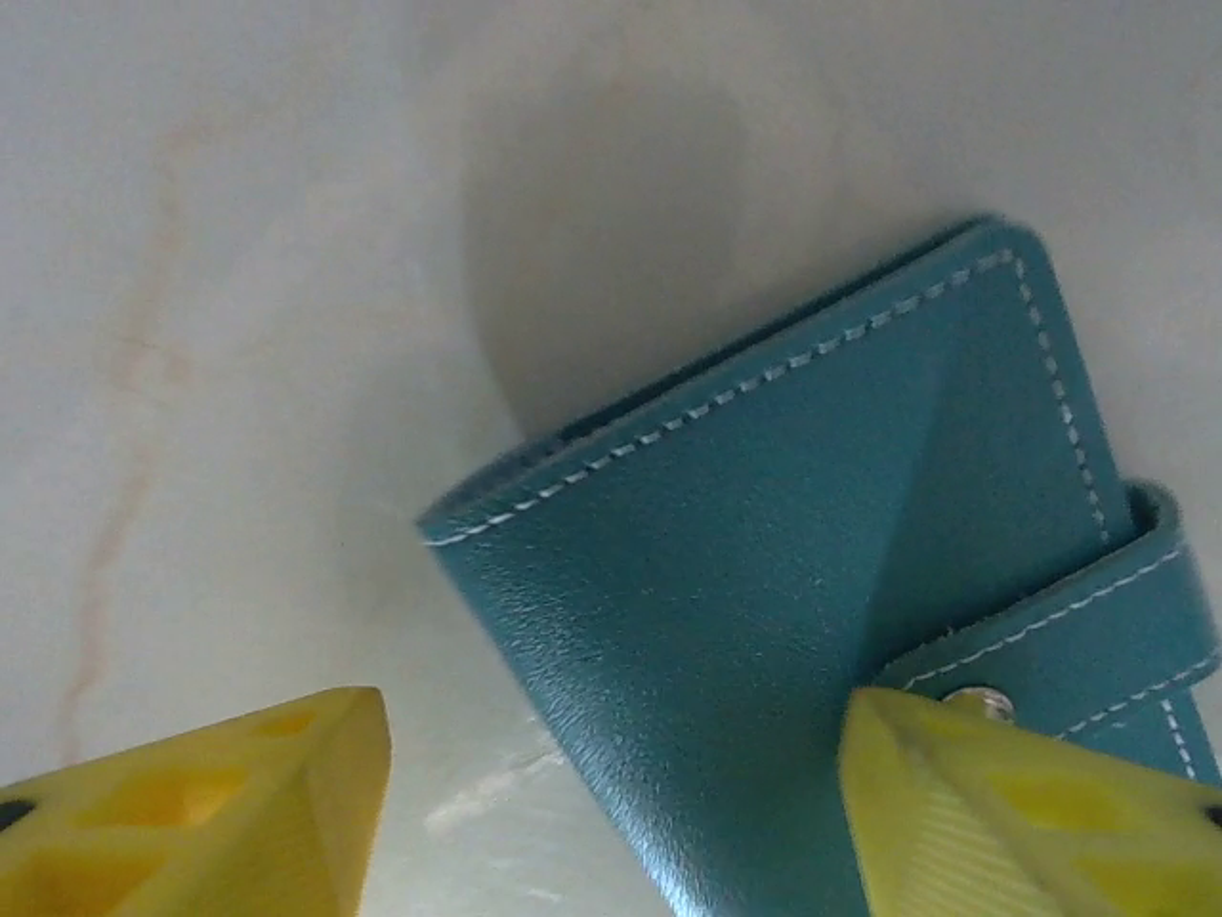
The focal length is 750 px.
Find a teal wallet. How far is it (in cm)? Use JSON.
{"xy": [802, 633], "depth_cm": 9.2}
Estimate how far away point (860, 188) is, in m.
0.087
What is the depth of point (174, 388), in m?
0.096
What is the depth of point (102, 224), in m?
0.089
